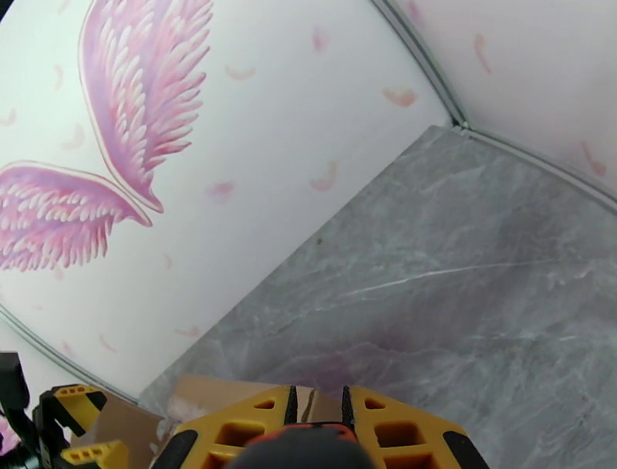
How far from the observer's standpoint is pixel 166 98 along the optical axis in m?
0.50

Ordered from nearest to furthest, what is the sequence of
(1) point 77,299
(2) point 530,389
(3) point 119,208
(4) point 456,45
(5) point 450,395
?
(2) point 530,389 → (5) point 450,395 → (4) point 456,45 → (3) point 119,208 → (1) point 77,299

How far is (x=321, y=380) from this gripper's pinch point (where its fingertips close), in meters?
0.37

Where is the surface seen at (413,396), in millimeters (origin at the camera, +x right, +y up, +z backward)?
(106, -180, -319)

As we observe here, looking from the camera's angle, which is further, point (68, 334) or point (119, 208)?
point (68, 334)

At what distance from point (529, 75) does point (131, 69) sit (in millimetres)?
656

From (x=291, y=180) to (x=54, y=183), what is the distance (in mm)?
525

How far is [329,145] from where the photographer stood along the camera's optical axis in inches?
24.14

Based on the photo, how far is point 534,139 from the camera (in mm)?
434

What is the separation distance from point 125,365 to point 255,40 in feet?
2.87

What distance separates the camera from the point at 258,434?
0.224 feet

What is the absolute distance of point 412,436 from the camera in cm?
6.5

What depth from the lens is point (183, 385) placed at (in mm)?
331

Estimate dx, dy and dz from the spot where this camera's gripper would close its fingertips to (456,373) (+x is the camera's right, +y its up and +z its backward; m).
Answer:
(0.147, -0.100, -0.213)

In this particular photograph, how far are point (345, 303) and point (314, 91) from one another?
14.88 inches

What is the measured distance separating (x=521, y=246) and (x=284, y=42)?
502 mm

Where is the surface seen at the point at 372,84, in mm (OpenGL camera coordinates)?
(105, 291, -575)

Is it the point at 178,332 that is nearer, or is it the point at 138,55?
the point at 138,55

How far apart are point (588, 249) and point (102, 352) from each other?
1058mm

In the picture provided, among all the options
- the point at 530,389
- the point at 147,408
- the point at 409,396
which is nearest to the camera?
the point at 530,389

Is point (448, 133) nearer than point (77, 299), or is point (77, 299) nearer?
point (448, 133)

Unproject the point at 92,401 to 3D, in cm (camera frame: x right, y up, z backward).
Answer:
(-24.6, -18.1, -24.9)

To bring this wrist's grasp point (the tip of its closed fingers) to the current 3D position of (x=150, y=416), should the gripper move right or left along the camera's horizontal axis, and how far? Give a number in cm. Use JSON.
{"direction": "left", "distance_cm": 29.8}

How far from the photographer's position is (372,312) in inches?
17.57

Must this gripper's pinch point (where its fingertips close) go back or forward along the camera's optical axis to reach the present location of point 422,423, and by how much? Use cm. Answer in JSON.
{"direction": "back", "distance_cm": 2.5}

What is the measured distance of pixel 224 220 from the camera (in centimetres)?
63.3

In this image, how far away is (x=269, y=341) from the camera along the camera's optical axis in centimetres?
56.0
